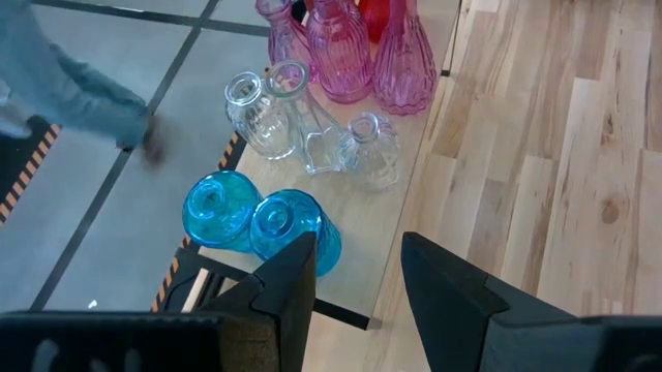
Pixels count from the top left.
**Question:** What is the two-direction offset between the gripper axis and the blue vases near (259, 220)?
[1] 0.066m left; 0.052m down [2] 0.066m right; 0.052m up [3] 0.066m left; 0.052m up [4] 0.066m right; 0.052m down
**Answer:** 1

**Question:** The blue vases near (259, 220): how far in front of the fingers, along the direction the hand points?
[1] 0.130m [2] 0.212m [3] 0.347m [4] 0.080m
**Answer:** 1

